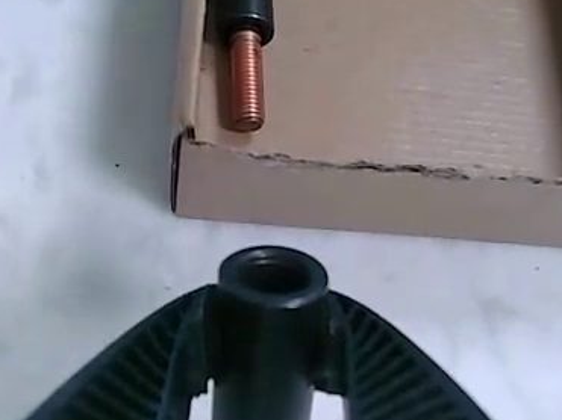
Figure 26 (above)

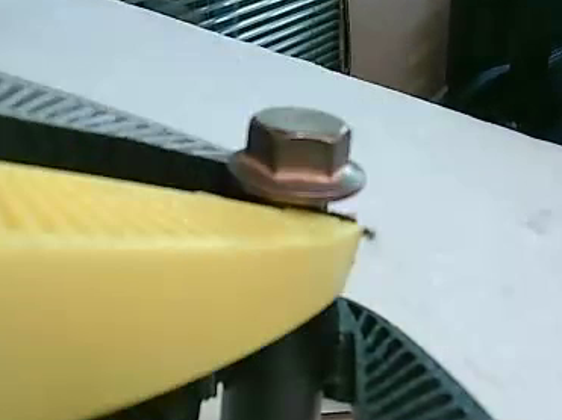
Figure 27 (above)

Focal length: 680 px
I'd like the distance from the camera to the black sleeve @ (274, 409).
12.4 centimeters
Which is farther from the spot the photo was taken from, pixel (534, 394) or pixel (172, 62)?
pixel (172, 62)
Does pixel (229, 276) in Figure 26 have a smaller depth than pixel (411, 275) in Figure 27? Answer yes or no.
yes
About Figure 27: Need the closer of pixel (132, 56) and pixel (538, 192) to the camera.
pixel (538, 192)
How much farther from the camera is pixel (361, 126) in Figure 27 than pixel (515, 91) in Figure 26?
24.9 centimeters
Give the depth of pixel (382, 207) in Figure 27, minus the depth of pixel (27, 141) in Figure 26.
19.8 centimeters
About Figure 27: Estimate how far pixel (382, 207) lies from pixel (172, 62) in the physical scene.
25.1 centimeters
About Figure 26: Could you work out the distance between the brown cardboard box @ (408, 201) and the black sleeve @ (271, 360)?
7.3 centimeters
